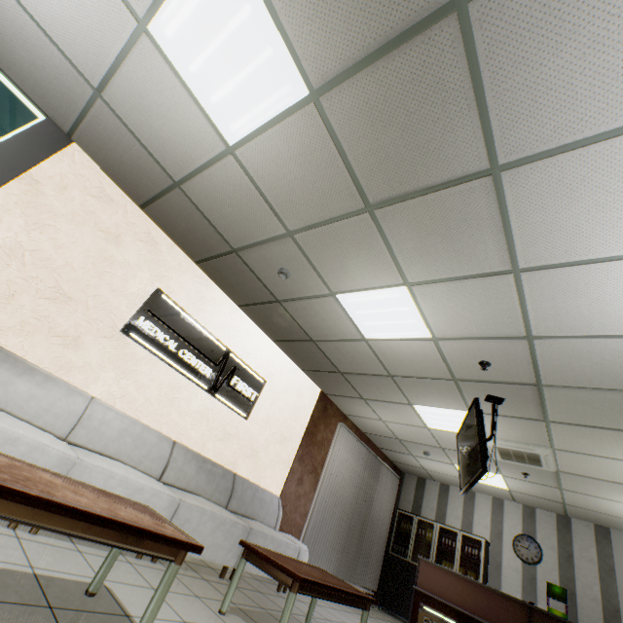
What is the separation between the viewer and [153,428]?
13.1 ft

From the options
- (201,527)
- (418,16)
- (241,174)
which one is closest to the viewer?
(418,16)

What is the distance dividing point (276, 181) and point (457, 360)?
319cm

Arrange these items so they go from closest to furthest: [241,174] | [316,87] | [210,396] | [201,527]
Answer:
[316,87]
[241,174]
[201,527]
[210,396]

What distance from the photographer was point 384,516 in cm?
846

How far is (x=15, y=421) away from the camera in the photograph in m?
2.59

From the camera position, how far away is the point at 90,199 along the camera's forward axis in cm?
374

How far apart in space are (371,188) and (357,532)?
7961 millimetres

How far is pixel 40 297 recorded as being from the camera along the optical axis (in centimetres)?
332

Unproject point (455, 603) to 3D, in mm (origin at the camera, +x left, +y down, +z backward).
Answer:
(-2260, 4588, -4902)

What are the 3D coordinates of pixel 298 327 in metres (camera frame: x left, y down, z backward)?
(0.21, 0.26, -5.07)

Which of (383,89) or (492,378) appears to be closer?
(383,89)

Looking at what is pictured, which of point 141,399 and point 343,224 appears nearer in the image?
point 343,224

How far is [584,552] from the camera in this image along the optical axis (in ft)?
22.3

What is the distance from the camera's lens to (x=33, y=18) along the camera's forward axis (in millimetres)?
2646

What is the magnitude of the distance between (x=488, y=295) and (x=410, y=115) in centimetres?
188

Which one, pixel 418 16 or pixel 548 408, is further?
pixel 548 408

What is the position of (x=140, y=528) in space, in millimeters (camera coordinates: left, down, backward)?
(905, 1147, -1649)

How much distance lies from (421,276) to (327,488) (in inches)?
215

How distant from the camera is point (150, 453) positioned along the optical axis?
3809 mm

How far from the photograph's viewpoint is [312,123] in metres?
2.44

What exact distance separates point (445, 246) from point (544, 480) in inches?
242

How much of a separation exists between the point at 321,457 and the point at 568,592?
19.3 ft
